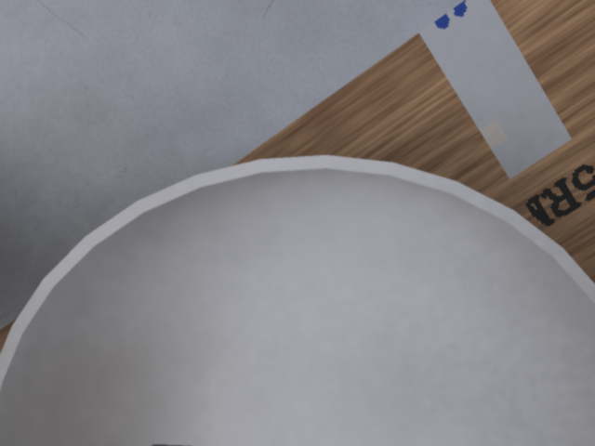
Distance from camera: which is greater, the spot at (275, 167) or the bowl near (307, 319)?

the bowl near (307, 319)

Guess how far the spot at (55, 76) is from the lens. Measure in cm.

16.1cm

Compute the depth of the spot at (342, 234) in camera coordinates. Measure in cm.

15.7cm

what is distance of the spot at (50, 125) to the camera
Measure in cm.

16.4cm

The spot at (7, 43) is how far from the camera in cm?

15.9cm

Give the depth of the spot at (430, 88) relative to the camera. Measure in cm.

16.1cm

